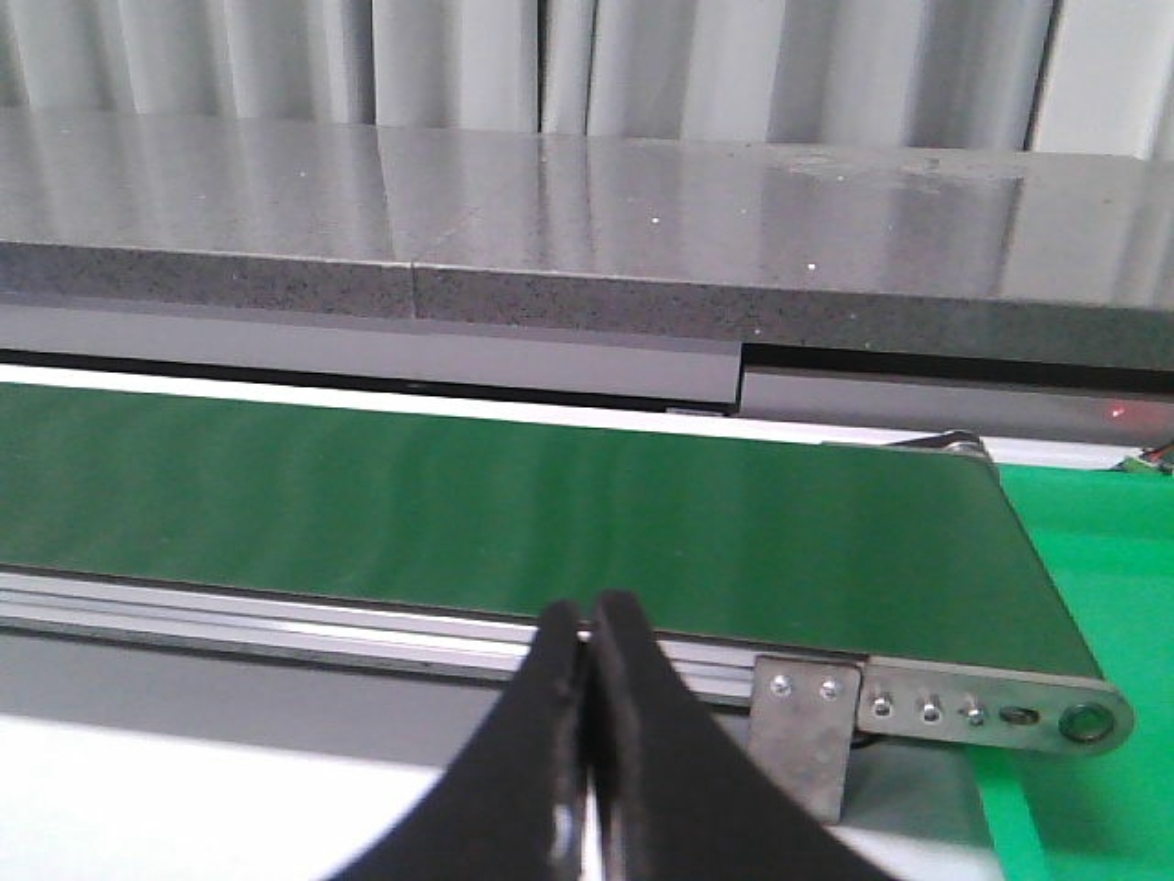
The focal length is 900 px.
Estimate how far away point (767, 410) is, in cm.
62.1
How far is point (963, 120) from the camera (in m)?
1.108
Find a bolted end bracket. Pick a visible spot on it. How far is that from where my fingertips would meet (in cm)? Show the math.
Where the fingertips would meet: pixel (604, 667), depth ≈ 11.7 cm
Bolted end bracket: pixel (804, 702), depth ≈ 29.8 cm
Forward = object depth − fingertip depth = 29.8 − 11.7 = 18.1 cm
Right of the fingertips ≈ 7.0 cm
Down from the fingertips ≈ 6.1 cm
Distance = √(forward² + right² + down²) = √(18.1² + 7.0² + 6.1²) = 20.3 cm
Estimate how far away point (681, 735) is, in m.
0.080
